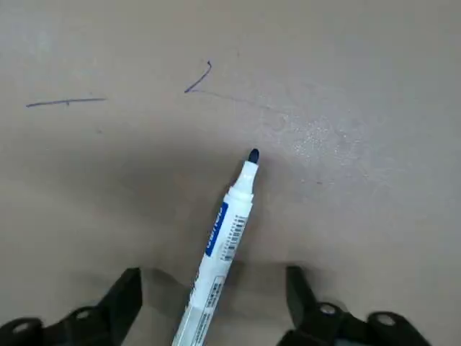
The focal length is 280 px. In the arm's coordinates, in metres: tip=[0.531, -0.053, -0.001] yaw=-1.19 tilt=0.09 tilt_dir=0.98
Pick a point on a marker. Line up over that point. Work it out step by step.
Marker: pixel (223, 241)
Where the gripper would land: (216, 271)
Gap right in the image ≈ 0.006 m
Gap up in the image ≈ 0.021 m
Image right, in the arm's axes = (cos(yaw), sin(yaw)) = (cos(-1.19), sin(-1.19)) = (0.372, -0.928)
Image up, in the arm's axes = (-sin(yaw), cos(yaw)) = (0.928, 0.372)
Move = gap right × image right + gap up × image up = 0.006 × (0.372, -0.928) + 0.021 × (0.928, 0.372) = (0.022, 0.002) m
Goal = tip + move = (0.531, -0.053) + (0.022, 0.002) = (0.553, -0.051) m
Distance to move = √(0.022² + 0.002²) = 0.022 m
Lined up already (within 0.02 m)? 0.022 ≥ 0.02, so no
